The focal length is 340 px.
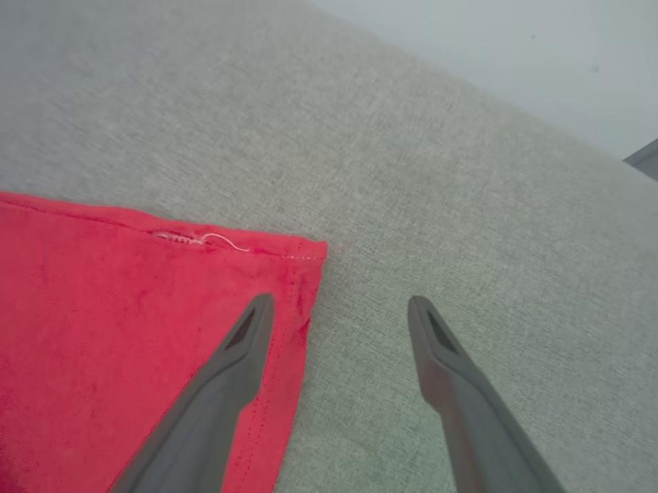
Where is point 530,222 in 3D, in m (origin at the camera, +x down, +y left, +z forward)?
(-0.014, -0.113, 0.189)

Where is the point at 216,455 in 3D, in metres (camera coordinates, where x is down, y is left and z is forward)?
(0.041, 0.022, 0.065)

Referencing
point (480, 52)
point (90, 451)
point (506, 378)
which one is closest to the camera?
point (90, 451)

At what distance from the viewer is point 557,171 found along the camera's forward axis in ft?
0.667

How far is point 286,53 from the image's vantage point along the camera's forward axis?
20.4 centimetres

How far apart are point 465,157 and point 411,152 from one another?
33 mm

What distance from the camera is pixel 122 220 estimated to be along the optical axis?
6.24 inches

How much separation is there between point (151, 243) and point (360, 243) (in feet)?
0.324

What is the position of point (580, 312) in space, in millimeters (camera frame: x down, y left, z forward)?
(36, -135, 178)

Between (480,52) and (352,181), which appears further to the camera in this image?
(480,52)

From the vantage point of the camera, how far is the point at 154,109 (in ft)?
0.589

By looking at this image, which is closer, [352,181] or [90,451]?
[90,451]

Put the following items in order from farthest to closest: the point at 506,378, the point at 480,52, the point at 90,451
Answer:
the point at 480,52 → the point at 506,378 → the point at 90,451

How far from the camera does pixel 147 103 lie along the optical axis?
0.180m

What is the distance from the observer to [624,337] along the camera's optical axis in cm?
17.8

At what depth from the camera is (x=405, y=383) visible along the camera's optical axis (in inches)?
6.03

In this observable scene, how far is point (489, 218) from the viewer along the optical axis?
0.185 m

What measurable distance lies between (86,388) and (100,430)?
17 millimetres

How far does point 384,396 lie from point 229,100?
0.172 meters

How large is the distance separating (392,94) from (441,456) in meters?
0.194

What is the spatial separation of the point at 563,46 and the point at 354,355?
0.321 metres

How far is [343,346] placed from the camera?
15.4 cm
